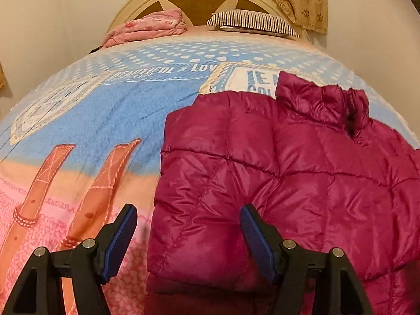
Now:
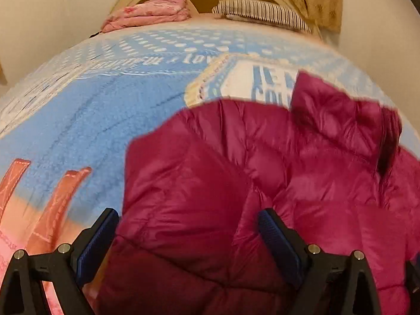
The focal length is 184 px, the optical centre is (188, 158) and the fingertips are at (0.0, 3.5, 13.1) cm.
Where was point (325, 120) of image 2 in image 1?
[300, 103]
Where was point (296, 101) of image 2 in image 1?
[279, 92]
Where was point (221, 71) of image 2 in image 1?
[223, 77]
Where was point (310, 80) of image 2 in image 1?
[288, 76]
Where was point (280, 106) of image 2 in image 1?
[266, 95]
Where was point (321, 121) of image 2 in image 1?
[297, 103]
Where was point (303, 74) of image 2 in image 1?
[283, 73]
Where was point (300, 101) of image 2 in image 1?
[282, 92]
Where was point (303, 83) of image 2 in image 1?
[283, 79]
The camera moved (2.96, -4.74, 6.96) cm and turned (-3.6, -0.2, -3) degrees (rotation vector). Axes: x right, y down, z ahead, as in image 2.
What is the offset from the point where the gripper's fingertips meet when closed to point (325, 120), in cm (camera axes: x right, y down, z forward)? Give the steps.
Match in image 1: (300, 103)
Lens distortion: too large to triangulate
Estimated depth ≈ 14.1 cm
Right of the camera ≈ 13.6 cm
Down from the camera ≈ -3.7 cm
From the fingertips = (right, down, depth) - fingertips = (13.6, -3.7, 14.1) - (0.0, 3.5, 13.1) = (13.6, -7.2, 1.0) cm
Between the fingers? no
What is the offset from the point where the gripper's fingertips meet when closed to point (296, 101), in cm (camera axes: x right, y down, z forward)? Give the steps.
Match in image 1: (279, 92)
Lens distortion: too large to triangulate
Estimated depth ≈ 16.1 cm
Right of the camera ≈ 11.3 cm
Down from the camera ≈ -5.9 cm
From the fingertips = (right, down, depth) - fingertips = (11.3, -5.9, 16.1) - (0.0, 3.5, 13.1) = (11.3, -9.4, 3.0) cm
Between the fingers? no
